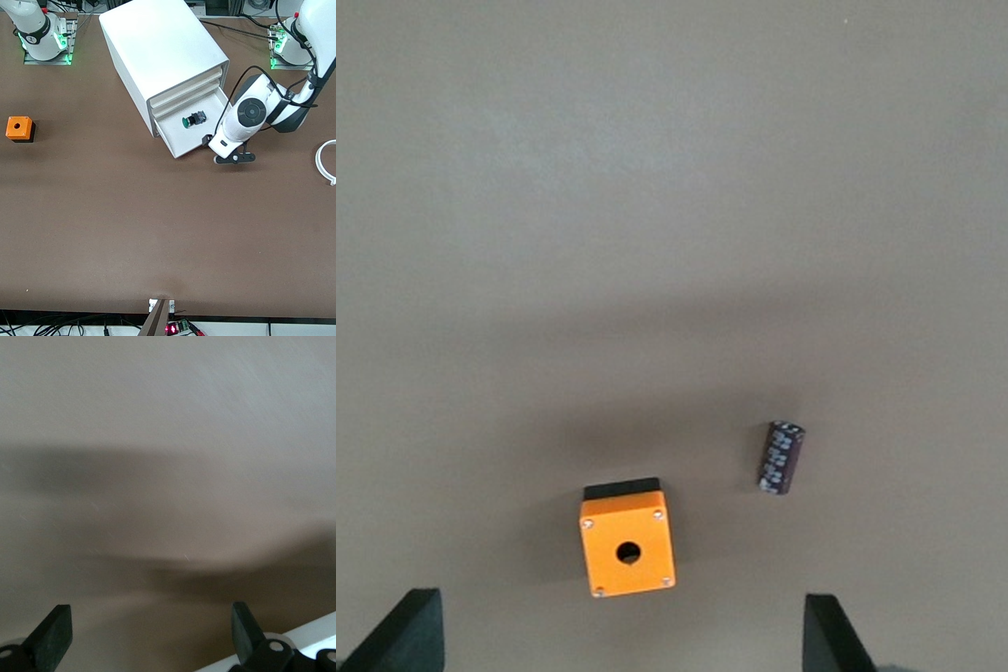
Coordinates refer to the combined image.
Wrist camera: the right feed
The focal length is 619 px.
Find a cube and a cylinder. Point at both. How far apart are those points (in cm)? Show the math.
Cube: at (627, 544), depth ≈ 53.6 cm
Cylinder: at (780, 456), depth ≈ 55.4 cm
Offset in the image plane ≈ 15.4 cm
Depth offset = 55.4 - 53.6 = 1.8 cm
Straight-line distance = √(offset in the image plane² + depth offset²) = √(15.4² + 1.8²) = 15.5 cm
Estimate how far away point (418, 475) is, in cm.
55.4
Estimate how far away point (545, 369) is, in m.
0.54
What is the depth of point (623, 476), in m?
0.57
